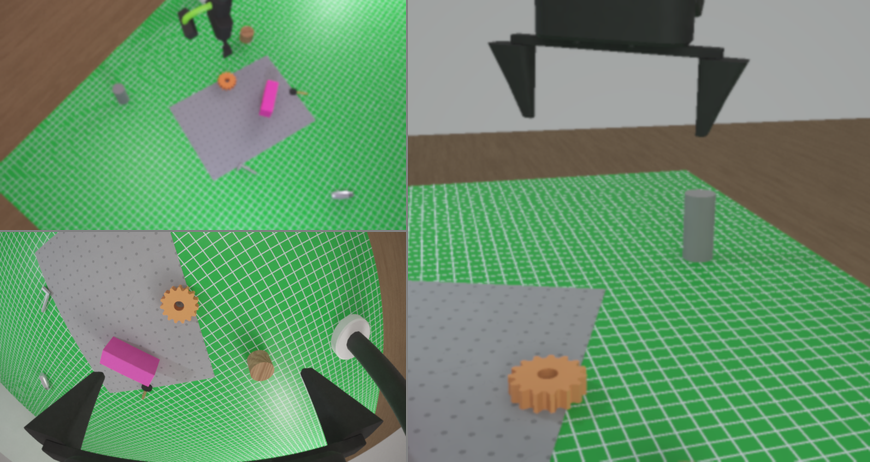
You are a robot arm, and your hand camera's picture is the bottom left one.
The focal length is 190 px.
Quick one: lateral offset from the jaws to the key near <146, 389>, in inches? Answer: left by 4.4
How much lateral travel brings the tool tip in line with the cylinder, in inches? Answer: right by 3.6
Compared with the jaws, is the block on the left or the right? Answer: left
To get my fingers lined up with the hex key near <47, 298>, which way and how far do I move sideways, in inches? Answer: left by 11.0
Estimate how far from the lens the hex key near <47, 298> is. Use inches. Leave out the unit. Answer: 9.6
